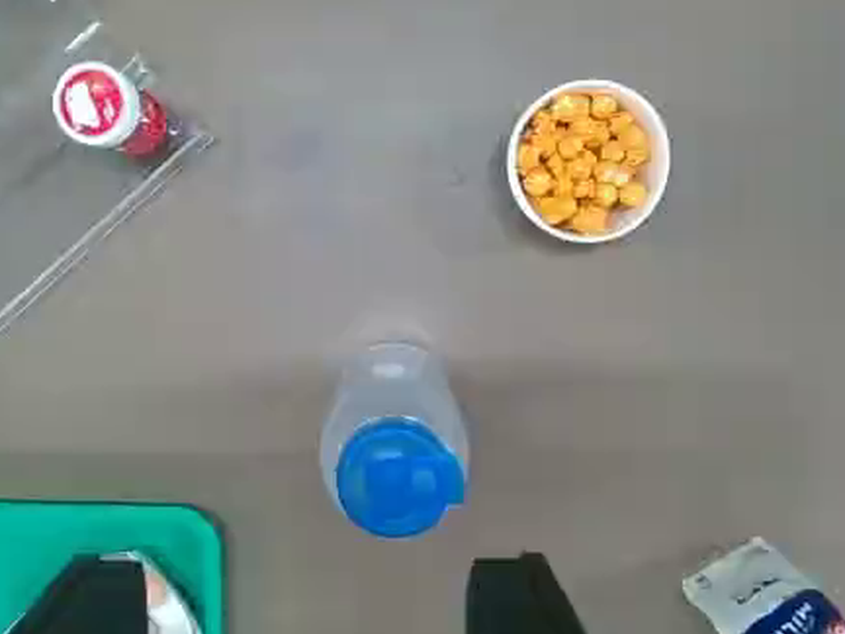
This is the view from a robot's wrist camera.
1. To grasp the blue cap, what opening width is needed?
About 6.4 cm.
2. What depth does the camera see the blue cap at?
About 39.5 cm.
